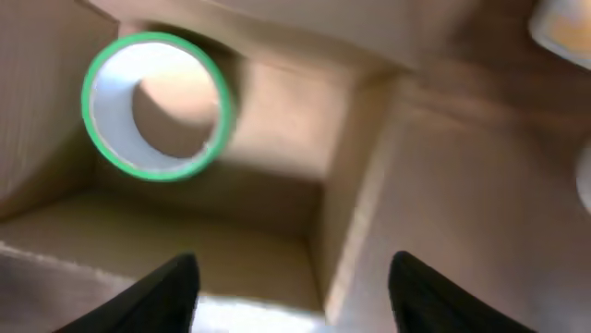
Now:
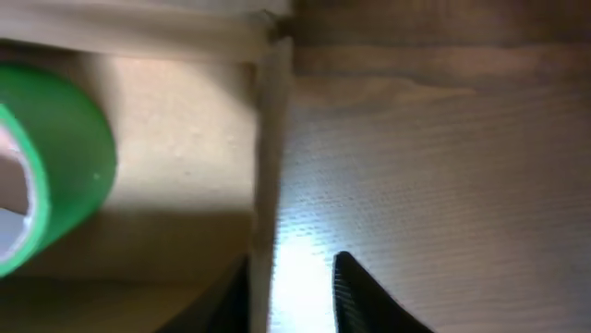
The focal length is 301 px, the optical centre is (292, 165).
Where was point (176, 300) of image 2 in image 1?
[251, 234]
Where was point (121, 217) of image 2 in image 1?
[227, 169]
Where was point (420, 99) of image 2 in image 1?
[439, 128]
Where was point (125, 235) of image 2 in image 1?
[226, 182]
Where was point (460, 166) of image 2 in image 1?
[458, 177]
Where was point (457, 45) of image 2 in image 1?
[466, 99]
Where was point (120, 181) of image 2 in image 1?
[235, 143]
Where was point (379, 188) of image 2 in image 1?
[403, 182]
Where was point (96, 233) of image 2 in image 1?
[207, 177]
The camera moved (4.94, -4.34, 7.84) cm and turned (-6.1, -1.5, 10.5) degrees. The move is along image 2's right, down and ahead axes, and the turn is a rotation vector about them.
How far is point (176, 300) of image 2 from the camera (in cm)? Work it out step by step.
In image 1: (251, 234)
Lens distortion: small
Corrected for the turn = (251, 234) rotated by (6.1, 1.5, -10.5) degrees = (270, 206)
Shift in x = 270 − 176 = 94 px
Pixels from centre = 270 − 292 = -22 px
Depth = (focal length × move right − pixels from centre × move ahead) ÷ shift = (301 × 4.94 − (-22) × 7.84) ÷ 94 = (1486.94 − (-172.48)) ÷ 94 = 1659.42 ÷ 94 = 17.7 cm
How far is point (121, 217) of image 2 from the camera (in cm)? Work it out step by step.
In image 1: (227, 169)
Lens distortion: small
Corrected for the turn = (227, 169) rotated by (6.1, 1.5, -10.5) degrees = (234, 148)
Shift in x = 234 − 121 = 113 px
Pixels from centre = 234 − 292 = -58 px
Depth = (focal length × move right − pixels from centre × move ahead) ÷ shift = (301 × 4.94 − (-58) × 7.84) ÷ 113 = (1486.94 − (-454.72)) ÷ 113 = 1941.66 ÷ 113 = 17.2 cm
